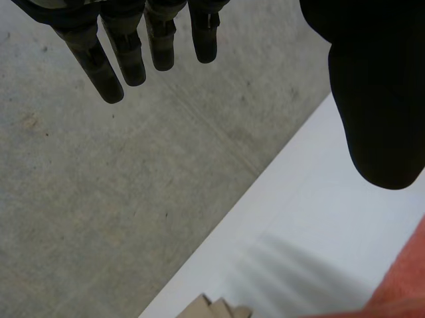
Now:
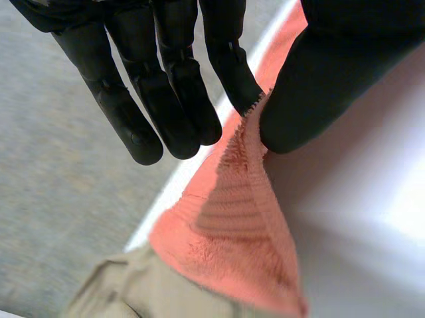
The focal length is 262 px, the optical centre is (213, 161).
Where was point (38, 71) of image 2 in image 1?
[93, 127]
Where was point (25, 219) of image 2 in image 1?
[55, 266]
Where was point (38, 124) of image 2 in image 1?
[84, 176]
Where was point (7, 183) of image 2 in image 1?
[46, 229]
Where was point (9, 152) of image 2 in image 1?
[54, 200]
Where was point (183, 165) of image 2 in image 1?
[216, 233]
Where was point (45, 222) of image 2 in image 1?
[72, 271]
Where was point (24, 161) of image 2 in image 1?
[65, 210]
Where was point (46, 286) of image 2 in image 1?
out of view
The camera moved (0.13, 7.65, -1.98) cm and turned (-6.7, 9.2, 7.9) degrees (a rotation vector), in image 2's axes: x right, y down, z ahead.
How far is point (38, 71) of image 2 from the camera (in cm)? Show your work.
Match in image 1: (93, 127)
Lens distortion: small
Without the rotation = (93, 127) rotated by (6.7, -9.2, -7.9) degrees = (28, 113)
Shift in y = 113 - 71 = 42 px
Pixels from centre = 113 - 161 = -48 px
Depth = (focal length * move down - pixels from centre * move ahead) / shift = (262 * 7.65 - (-48) * (-1.98)) / 42 = (2004.3 - 95.04) / 42 = 1909.26 / 42 = 45.5 cm
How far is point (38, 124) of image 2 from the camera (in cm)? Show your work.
Match in image 1: (84, 176)
Lens distortion: small
Without the rotation = (84, 176) rotated by (6.7, -9.2, -7.9) degrees = (29, 168)
Shift in y = 168 - 124 = 44 px
Pixels from centre = 168 - 161 = 7 px
Depth = (focal length * move down - pixels from centre * move ahead) / shift = (262 * 7.65 - 7 * (-1.98)) / 44 = (2004.3 - (-13.86)) / 44 = 2018.16 / 44 = 45.9 cm
